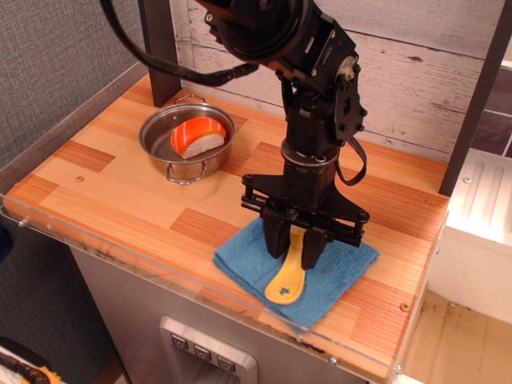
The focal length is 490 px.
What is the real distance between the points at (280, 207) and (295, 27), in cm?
18.5
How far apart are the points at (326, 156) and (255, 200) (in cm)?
8.2
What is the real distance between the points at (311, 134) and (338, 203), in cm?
7.0
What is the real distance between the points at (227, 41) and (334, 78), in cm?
7.6
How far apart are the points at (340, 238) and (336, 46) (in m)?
0.156
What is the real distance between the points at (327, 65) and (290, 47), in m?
0.051
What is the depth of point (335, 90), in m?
0.289
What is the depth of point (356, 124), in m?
0.332
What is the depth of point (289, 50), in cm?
23.1
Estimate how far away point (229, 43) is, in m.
0.242
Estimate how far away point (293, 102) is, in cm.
32.2
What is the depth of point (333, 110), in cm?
30.0
